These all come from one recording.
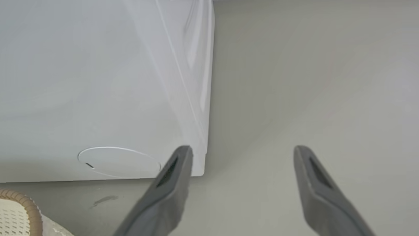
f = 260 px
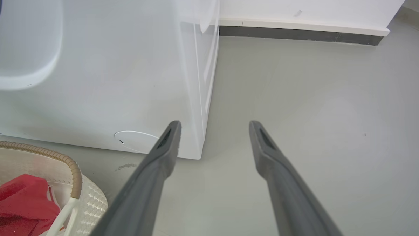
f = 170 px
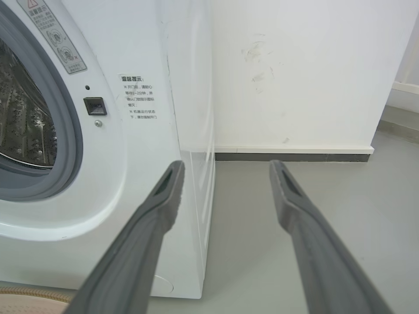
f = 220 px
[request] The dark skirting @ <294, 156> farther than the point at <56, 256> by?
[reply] 50.5 centimeters
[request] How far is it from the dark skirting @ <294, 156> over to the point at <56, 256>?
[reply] 87.5 centimeters
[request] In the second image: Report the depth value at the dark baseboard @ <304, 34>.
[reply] 71.3 centimeters
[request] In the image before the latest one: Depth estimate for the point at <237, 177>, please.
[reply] 40.7 centimeters
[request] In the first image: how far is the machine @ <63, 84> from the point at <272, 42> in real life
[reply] 52.5 centimeters
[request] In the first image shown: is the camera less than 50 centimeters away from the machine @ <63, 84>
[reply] Yes
